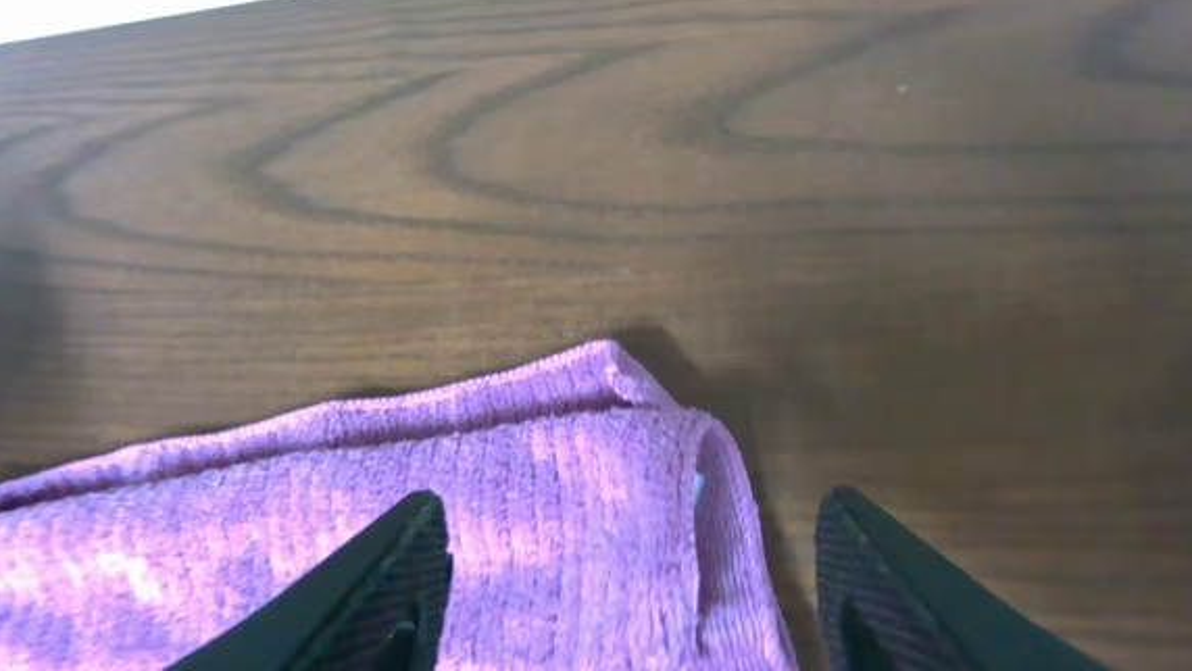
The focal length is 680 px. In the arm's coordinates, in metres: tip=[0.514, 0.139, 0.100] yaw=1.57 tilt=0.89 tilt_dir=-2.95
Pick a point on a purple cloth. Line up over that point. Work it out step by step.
Purple cloth: pixel (132, 547)
Where the gripper would land: (692, 568)
Error right in the image ≈ -0.172 m
Error up in the image ≈ 0.007 m
Image right, in the arm's axes = (cos(yaw), sin(yaw)) = (cos(1.57), sin(1.57)) = (0.001, 1.000)
Image up, in the arm's axes = (-sin(yaw), cos(yaw)) = (-1.000, 0.001)
Move = error right × image right + error up × image up = -0.172 × (0.001, 1.000) + 0.007 × (-1.000, 0.001) = (-0.007, -0.172) m
Target = tip + move = (0.514, 0.139) + (-0.007, -0.172) = (0.507, -0.033) m
Distance to move = √((-0.007)² + (-0.172)²) = 0.172 m
Already lined up (within 0.02 m)? 0.172 ≥ 0.02, so no
